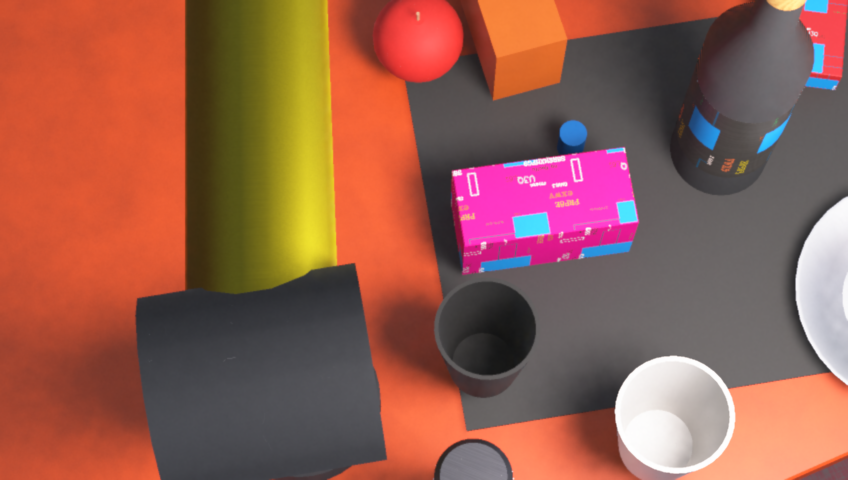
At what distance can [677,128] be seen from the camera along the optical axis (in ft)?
4.60

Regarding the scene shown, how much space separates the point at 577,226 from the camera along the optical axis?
1.35 meters

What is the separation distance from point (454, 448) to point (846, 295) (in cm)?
35.7

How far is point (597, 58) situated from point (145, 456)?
0.47 metres

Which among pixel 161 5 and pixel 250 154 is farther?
pixel 161 5

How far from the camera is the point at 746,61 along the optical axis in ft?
4.05

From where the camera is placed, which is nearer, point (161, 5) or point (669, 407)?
point (669, 407)

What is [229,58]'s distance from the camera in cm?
84.5

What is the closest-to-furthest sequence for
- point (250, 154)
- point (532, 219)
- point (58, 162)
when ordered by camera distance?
1. point (250, 154)
2. point (532, 219)
3. point (58, 162)

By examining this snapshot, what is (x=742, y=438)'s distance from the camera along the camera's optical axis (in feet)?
4.51

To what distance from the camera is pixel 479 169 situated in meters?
1.36

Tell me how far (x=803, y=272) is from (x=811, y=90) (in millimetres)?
160

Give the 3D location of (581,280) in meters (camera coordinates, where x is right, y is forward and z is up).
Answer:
(0.120, 1.411, -0.031)

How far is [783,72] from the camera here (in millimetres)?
1237

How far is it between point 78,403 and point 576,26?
1.609 ft

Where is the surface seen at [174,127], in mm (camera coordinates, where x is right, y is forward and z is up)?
(-196, 1454, 89)

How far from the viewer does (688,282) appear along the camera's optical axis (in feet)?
4.63
